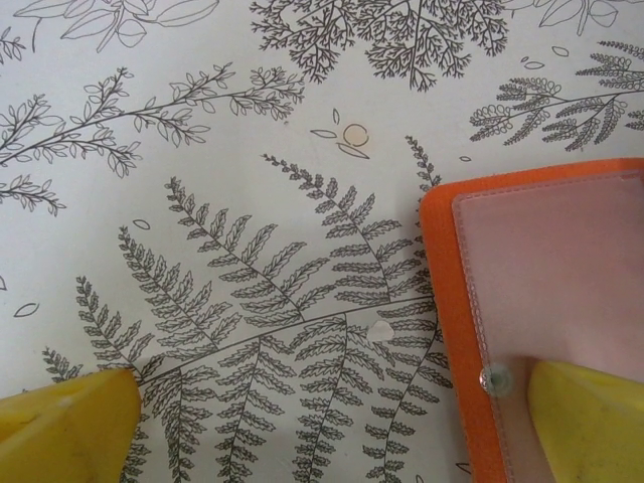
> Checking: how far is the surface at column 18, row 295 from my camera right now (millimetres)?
109
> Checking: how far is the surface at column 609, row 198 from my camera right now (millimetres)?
106
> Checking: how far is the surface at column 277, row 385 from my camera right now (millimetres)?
106
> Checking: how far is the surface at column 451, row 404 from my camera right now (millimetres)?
106
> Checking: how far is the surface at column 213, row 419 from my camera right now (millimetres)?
105
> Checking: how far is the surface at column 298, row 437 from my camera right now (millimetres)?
104
